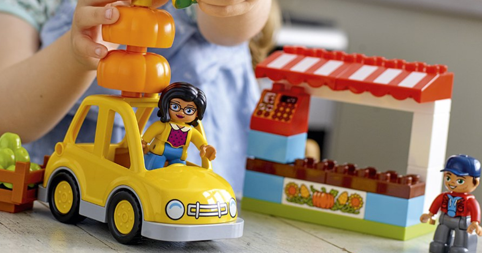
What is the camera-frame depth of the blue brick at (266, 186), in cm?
89.3
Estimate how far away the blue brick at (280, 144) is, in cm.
89.3
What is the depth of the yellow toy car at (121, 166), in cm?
76.9
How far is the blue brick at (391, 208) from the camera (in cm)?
85.2
